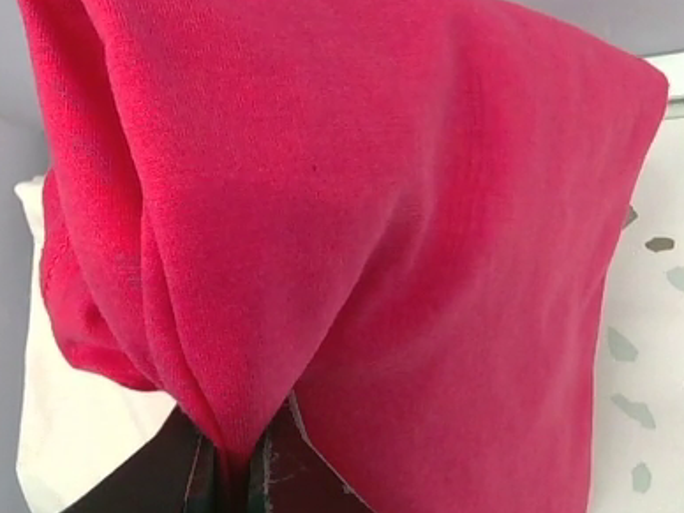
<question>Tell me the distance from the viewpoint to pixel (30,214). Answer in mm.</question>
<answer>392 mm</answer>
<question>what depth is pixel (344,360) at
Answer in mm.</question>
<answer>127 mm</answer>
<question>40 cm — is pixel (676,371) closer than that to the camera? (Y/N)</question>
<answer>Y</answer>
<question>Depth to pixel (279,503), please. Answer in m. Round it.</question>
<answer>0.08 m</answer>
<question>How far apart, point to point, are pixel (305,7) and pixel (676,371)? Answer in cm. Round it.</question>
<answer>23 cm</answer>
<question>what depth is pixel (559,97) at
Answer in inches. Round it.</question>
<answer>7 in</answer>
